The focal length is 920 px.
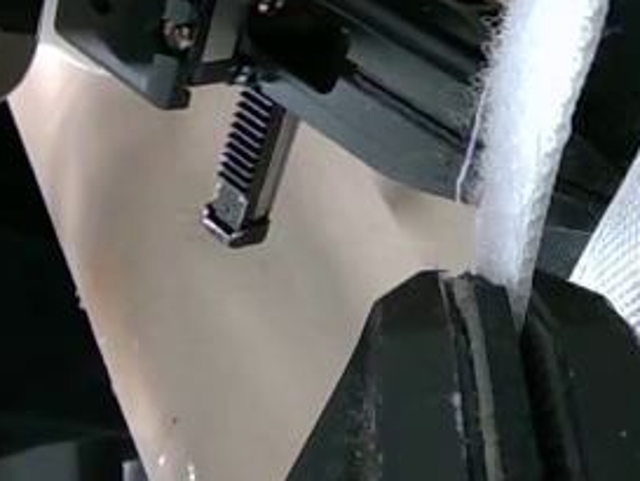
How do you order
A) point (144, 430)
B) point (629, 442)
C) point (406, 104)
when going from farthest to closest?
point (144, 430)
point (406, 104)
point (629, 442)

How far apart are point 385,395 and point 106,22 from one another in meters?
0.11

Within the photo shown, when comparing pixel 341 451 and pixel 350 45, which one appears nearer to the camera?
pixel 341 451

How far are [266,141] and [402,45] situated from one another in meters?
0.06

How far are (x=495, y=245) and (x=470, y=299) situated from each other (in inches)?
0.39

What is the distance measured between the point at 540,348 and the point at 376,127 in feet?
0.27

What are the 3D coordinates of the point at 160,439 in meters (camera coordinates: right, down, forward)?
(-0.050, 0.063, 0.301)

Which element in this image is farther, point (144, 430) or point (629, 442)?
point (144, 430)

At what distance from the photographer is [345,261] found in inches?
8.85

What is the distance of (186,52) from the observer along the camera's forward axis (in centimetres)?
15.2

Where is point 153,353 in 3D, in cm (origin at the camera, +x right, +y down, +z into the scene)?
(-5.3, 3.6, 30.5)

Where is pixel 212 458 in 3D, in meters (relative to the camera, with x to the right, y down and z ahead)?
(-0.031, 0.063, 0.274)

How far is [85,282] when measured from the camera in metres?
0.35

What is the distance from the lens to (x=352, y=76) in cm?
14.9

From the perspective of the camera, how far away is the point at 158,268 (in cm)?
30.5

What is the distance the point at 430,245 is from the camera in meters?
0.20

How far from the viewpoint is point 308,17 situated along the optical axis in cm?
15.4

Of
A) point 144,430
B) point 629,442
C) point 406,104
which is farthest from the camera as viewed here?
point 144,430

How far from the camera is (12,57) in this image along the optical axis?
0.482ft

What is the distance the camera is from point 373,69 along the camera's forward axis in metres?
0.15

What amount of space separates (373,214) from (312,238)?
0.080 ft

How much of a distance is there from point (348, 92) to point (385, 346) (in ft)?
0.27
